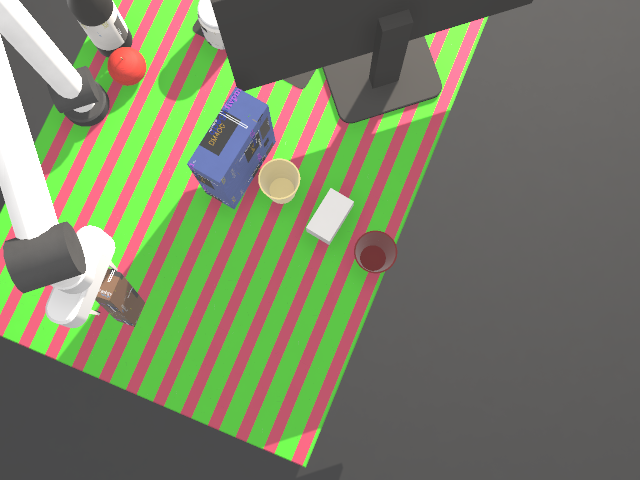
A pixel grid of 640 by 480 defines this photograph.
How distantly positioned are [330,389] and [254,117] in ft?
1.75

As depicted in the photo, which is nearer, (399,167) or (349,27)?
(349,27)

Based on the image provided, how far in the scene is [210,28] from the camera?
59.97 inches

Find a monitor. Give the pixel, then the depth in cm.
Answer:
(343, 34), 134.6 cm

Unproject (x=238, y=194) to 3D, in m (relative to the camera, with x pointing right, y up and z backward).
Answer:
(-0.158, 0.088, -1.519)

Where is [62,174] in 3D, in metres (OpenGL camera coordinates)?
(-0.516, 0.131, -1.571)

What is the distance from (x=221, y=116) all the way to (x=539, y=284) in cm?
130.3

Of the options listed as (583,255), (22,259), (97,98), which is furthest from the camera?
(583,255)

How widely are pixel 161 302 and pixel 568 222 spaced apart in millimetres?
1340

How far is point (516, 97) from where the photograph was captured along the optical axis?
2405 mm

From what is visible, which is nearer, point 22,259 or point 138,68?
point 22,259

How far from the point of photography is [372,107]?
62.16 inches

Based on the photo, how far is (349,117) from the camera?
157.6 cm

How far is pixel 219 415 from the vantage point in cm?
149.1

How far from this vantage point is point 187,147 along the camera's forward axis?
1579 millimetres

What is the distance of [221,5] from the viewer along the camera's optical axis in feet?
3.66

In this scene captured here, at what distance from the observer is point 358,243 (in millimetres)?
1469

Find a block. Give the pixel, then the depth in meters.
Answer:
[329, 216], 1.511 meters

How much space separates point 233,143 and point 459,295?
115.7 cm
